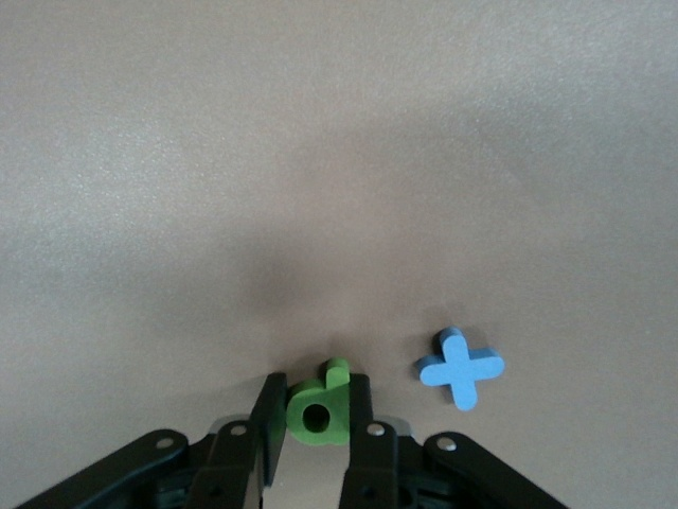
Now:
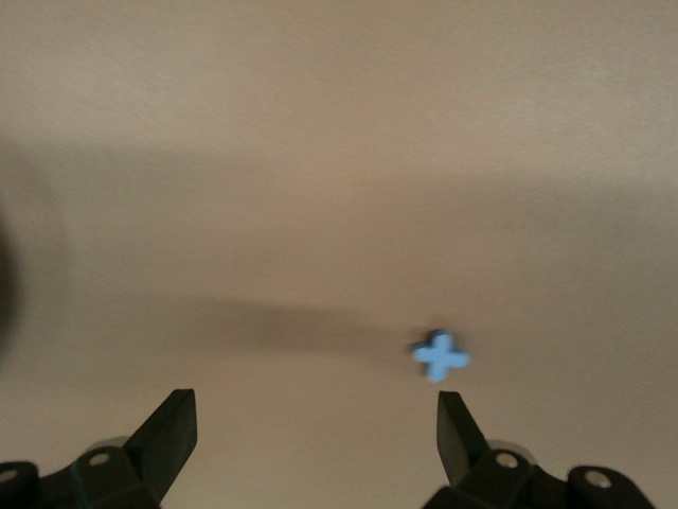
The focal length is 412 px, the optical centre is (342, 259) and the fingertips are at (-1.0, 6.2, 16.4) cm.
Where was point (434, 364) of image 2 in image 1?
[457, 383]
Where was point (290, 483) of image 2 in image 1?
out of view
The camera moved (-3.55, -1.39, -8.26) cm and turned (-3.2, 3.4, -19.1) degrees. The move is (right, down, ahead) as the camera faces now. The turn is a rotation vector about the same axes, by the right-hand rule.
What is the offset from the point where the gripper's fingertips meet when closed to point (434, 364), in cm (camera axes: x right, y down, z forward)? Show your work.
In image 1: (457, 383)
Lens distortion: small
Corrected for the turn = (457, 383) rotated by (3.2, -3.4, 19.1) degrees = (388, 383)
Shift in x = 388 - 434 = -46 px
Pixels from centre = 388 - 342 = 46 px
Depth = (focal length * move right - pixels from centre * move ahead) / shift = (412 * (-3.55) - 46 * (-8.26)) / (-46) = (-1462.6 - (-379.96)) / (-46) = -1082.64 / (-46) = 23.5 cm
Right of the camera = (x - centre x) * depth / focal length = (434 - 342) * 23.5 / 412 = 5.2 cm
Down from the camera = (y - centre y) * depth / focal length = (364 - 259) * 23.5 / 412 = 6.0 cm
From the fingertips = (right, down, depth) - fingertips = (5.2, 6.0, 23.5) - (-1.0, 6.2, 16.4) = (6.2, -0.2, 7.1) cm
Would the fingertips close on that exact spot? no
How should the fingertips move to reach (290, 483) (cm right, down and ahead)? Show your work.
In image 1: out of view, so can't triangulate
Estimated depth ~ 26.8 cm
Right of the camera = (x - centre x) * depth / focal length = (290 - 342) * 26.8 / 412 = -3.4 cm
Down from the camera = (y - centre y) * depth / focal length = (483 - 259) * 26.8 / 412 = 14.6 cm
From the fingertips = (right, down, depth) - fingertips = (-3.4, 14.6, 26.8) - (-1.0, 6.2, 16.4) = (-2.4, 8.4, 10.4) cm
Would the fingertips close on that exact spot? no
